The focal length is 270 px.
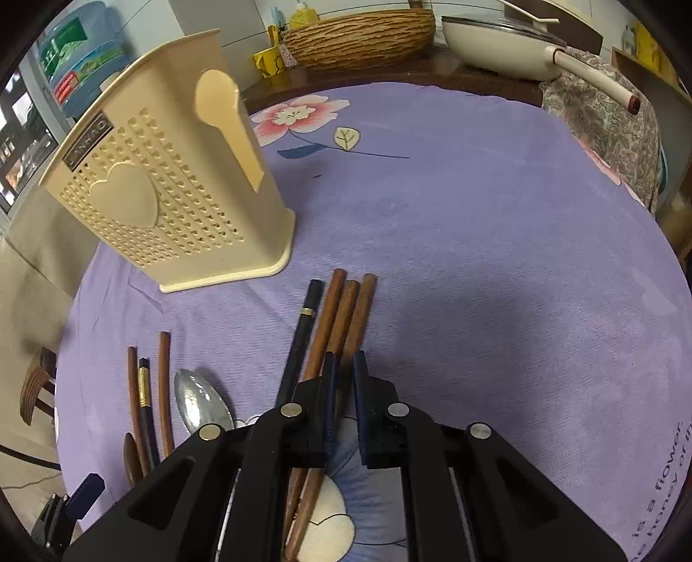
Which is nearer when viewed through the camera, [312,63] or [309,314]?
[309,314]

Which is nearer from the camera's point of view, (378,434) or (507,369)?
(378,434)

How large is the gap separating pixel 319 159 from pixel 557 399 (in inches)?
10.53

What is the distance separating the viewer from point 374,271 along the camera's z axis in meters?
0.158

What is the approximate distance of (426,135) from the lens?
220mm

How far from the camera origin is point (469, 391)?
0.110 m

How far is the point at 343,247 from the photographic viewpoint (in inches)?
6.81

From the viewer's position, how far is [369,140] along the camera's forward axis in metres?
0.236

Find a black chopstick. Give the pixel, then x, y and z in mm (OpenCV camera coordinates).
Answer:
(302, 328), at (-24, 20, 145)

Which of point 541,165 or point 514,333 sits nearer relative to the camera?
point 514,333

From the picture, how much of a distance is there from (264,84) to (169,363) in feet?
2.550

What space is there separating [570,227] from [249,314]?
0.746 ft

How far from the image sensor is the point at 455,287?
13.9 cm

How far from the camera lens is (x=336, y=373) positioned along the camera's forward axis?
118mm

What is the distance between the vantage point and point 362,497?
97mm

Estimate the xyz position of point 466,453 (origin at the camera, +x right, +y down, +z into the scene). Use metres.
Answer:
(0.036, 0.048, 0.062)

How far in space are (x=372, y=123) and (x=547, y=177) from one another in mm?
194

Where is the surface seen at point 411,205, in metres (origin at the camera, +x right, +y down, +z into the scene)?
(0.046, -0.061, 0.178)

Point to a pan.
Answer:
(497,39)
